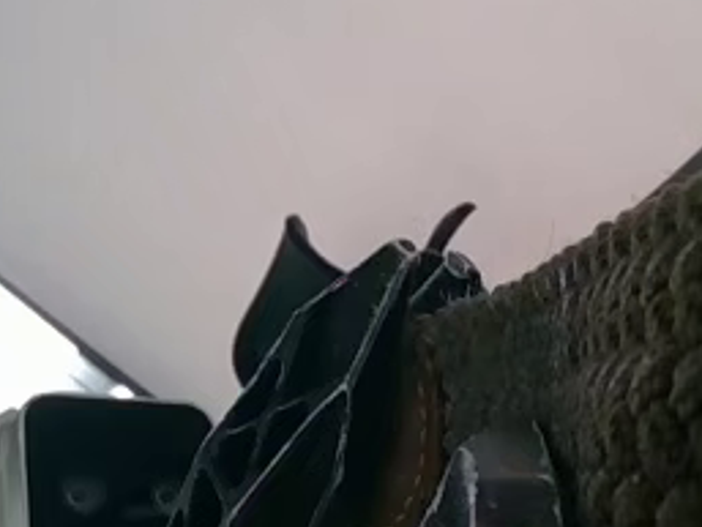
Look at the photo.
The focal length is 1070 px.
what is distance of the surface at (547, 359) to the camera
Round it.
0.10 m.
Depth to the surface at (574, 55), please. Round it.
0.99 m.
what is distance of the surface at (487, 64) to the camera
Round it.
1.05 m.
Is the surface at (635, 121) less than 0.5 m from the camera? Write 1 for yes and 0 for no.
0
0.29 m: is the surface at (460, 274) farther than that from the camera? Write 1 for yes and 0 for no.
0
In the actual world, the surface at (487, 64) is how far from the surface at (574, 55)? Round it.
0.10 m.
